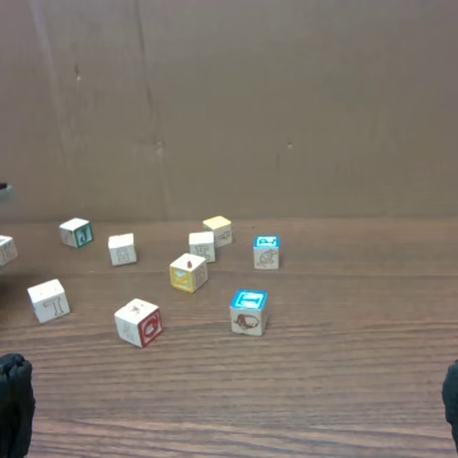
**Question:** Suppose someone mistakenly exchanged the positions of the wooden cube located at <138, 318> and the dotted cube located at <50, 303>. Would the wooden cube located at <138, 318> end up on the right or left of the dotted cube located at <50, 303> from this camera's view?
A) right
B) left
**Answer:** B

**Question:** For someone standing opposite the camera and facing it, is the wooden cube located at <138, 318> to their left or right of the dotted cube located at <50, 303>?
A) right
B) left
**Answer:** B

